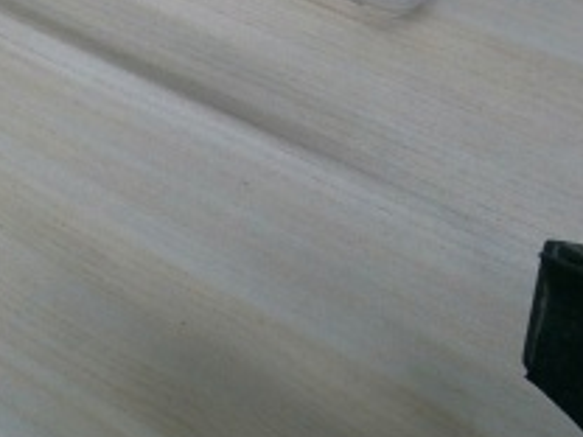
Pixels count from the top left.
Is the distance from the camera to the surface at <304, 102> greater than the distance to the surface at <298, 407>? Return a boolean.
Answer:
True
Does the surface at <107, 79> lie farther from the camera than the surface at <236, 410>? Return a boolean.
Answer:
True
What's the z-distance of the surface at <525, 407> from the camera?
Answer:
~12.3cm.
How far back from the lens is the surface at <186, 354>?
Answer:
~12.4cm.
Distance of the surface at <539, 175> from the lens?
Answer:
~13.7cm.
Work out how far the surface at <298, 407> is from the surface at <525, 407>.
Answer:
~4.3cm.
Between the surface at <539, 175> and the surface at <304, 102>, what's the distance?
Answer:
~5.2cm.
